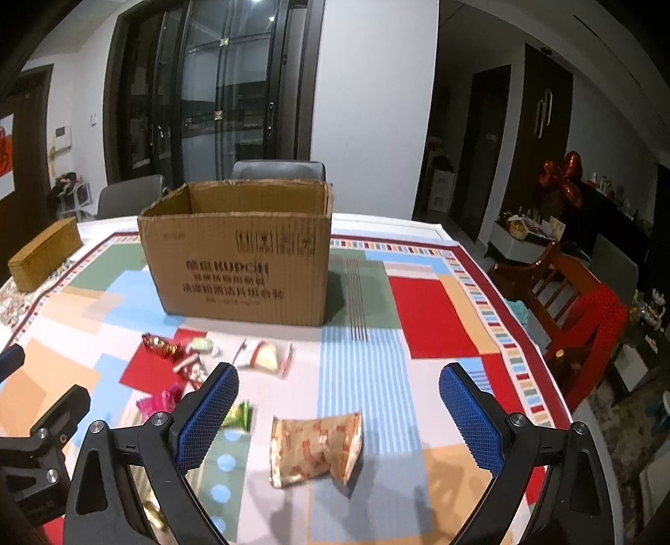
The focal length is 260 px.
Q: Please tell me whether point 416,312 or point 485,142 is farther from the camera.
A: It would be point 485,142.
Q: What's the distance from my viewpoint to point 249,171, in cm?
A: Somewhere near 83.8cm.
Q: Point 284,460 — depth, in cm?
A: About 17.2cm from the camera.
